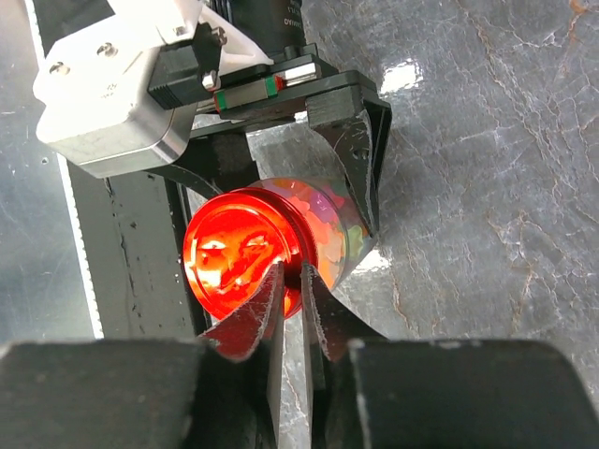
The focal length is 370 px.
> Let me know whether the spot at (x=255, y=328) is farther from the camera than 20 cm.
no
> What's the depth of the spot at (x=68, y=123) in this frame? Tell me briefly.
10.6 cm from the camera.
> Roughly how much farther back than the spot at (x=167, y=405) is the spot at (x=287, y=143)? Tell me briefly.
24.6 cm behind.
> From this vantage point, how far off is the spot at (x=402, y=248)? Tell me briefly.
Depth: 26.4 cm.
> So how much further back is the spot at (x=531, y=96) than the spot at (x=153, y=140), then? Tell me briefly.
Just about 12.0 cm.
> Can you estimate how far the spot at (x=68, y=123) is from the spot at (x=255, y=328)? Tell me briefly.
Best guess: 8.1 cm.
